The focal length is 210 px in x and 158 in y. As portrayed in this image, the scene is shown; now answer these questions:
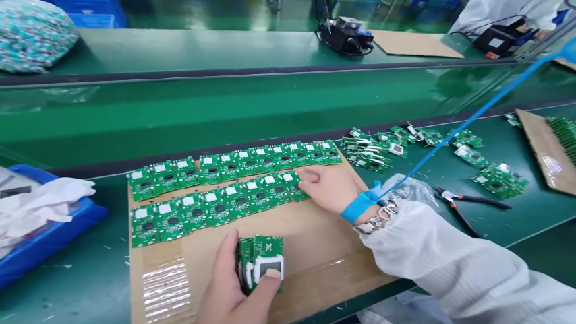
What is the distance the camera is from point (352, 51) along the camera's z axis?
28.90 inches

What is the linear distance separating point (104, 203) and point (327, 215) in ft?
1.103

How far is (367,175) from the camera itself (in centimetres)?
42.8

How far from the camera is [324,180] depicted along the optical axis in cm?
28.2

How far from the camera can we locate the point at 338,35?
74.7cm

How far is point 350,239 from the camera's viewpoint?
29.7 cm

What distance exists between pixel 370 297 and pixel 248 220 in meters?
0.218

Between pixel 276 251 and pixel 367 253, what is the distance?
147 mm

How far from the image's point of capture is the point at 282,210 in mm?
314

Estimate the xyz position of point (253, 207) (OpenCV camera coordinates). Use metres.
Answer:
(-0.050, 0.090, 0.311)

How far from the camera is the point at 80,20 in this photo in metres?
1.075

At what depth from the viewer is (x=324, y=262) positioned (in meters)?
0.270

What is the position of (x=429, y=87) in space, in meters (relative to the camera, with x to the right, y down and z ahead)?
(0.991, -0.686, 1.485)

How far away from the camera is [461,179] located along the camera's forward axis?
1.446ft

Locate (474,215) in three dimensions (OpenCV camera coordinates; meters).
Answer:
(0.356, 0.136, 0.394)
